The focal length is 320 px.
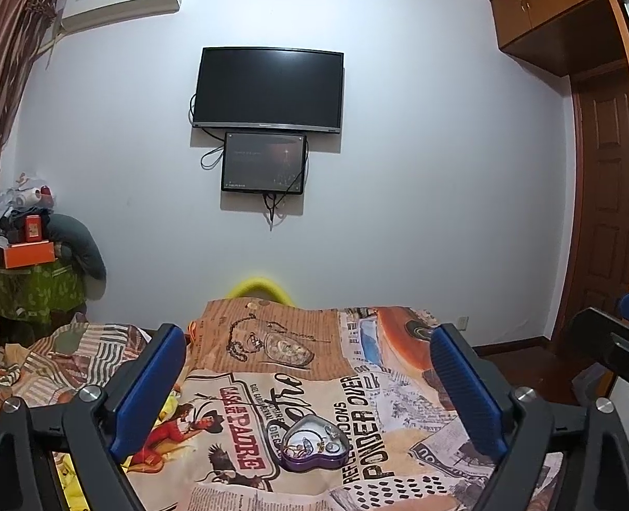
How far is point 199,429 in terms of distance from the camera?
1.430 ft

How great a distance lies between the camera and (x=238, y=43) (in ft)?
4.541

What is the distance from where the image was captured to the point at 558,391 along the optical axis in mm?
1343

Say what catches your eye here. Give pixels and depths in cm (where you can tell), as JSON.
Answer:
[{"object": "purple heart-shaped tin", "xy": [314, 447], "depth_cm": 41.2}, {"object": "orange box", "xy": [30, 253]}, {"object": "wooden door", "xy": [611, 227]}, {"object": "TV", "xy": [269, 90], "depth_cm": 138.7}]

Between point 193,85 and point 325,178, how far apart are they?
0.856 m

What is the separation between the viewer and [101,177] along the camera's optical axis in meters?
1.425

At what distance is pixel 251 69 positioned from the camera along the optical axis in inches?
53.41

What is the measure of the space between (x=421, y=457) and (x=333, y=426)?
0.480ft

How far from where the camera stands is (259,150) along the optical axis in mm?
1432

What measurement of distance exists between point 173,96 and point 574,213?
2.637 metres

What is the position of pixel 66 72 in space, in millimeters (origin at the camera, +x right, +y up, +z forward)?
(-1534, 1108, 1267)

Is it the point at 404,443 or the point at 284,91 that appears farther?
the point at 284,91

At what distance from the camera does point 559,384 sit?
141.4 cm

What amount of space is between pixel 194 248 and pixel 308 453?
134.4 centimetres

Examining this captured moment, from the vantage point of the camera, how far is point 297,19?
1.388 meters

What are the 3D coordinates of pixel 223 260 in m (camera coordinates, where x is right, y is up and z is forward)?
(-0.461, -0.029, 1.586)

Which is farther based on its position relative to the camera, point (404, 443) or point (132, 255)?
point (132, 255)
